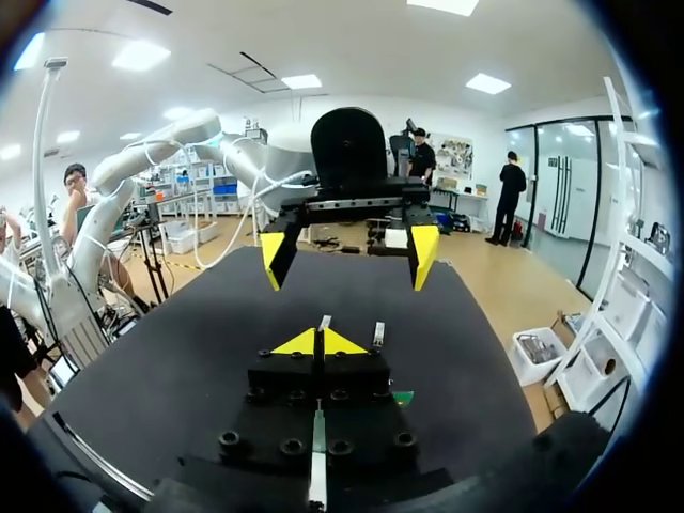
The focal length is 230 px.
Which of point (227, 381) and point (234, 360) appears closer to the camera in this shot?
point (227, 381)

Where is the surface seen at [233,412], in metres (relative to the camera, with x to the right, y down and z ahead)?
(-0.112, 0.196, 0.200)

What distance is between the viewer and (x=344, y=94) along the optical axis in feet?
11.59

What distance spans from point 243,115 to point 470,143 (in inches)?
183.73

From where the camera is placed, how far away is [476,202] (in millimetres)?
3709

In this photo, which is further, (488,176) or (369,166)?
(488,176)

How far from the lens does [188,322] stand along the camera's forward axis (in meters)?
0.35

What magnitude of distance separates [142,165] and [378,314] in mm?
759

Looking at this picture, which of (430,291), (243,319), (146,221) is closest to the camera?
(243,319)

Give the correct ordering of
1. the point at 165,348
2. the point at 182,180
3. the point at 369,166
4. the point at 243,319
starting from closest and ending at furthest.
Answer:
1. the point at 369,166
2. the point at 165,348
3. the point at 243,319
4. the point at 182,180

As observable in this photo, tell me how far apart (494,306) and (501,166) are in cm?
351.2

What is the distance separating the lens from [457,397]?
0.694ft

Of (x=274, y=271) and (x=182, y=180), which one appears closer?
(x=274, y=271)

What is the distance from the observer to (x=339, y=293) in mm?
472

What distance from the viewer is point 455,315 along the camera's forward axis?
0.38 metres

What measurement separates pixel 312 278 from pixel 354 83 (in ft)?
12.69

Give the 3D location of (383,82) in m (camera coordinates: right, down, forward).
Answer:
(0.929, -2.748, 2.908)

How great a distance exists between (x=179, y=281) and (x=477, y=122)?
540.4 cm

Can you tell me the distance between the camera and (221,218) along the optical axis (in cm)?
437.7

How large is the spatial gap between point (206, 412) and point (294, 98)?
15.589ft

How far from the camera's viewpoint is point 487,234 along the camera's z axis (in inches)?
135.49

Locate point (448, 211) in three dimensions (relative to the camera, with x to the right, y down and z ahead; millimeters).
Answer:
(2196, -680, 3628)

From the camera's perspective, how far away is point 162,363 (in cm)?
24.4
